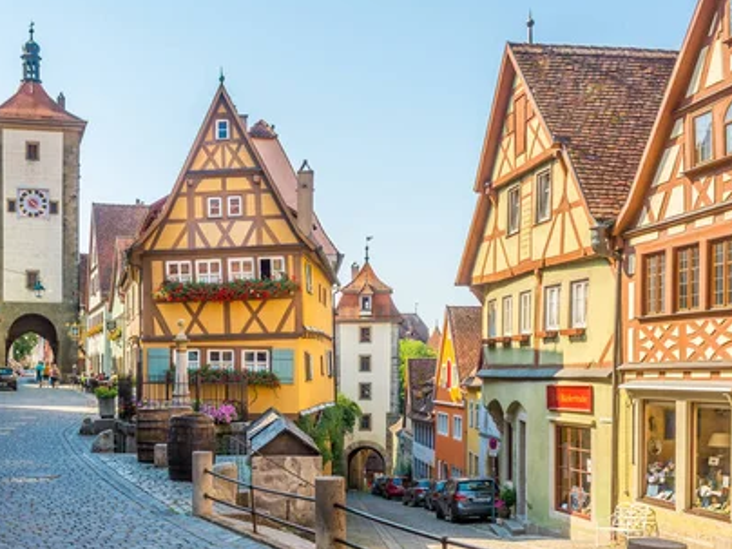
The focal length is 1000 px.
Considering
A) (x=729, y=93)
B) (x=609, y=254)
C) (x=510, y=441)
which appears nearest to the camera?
(x=729, y=93)

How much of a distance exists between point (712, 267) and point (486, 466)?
14.3 m

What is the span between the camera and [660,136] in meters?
18.6

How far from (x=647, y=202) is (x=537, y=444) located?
6787mm

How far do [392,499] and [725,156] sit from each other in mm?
31963

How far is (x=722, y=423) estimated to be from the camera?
16802 millimetres

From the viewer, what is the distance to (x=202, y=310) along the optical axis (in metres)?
30.9

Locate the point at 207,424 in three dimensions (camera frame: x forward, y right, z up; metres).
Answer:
(18.71, -2.95, -2.80)

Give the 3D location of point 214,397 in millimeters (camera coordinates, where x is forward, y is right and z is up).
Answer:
(30216, -4546, -3705)

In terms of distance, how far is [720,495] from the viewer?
16.7m

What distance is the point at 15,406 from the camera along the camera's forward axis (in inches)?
1531

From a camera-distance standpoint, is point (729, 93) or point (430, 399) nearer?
point (729, 93)

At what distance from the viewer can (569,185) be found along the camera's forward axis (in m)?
21.2

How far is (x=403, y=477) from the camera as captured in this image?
173 feet

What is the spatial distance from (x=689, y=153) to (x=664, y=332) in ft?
10.7

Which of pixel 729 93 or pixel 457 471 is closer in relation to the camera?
pixel 729 93

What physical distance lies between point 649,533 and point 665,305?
413 cm

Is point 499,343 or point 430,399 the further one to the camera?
point 430,399

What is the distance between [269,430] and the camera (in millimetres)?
16932

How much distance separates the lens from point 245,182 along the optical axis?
3067 cm

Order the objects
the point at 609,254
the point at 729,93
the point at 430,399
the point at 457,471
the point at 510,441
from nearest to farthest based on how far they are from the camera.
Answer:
the point at 729,93, the point at 609,254, the point at 510,441, the point at 457,471, the point at 430,399

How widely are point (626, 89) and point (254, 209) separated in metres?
12.2

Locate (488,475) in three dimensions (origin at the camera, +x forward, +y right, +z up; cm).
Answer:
(3000, 366, -602)
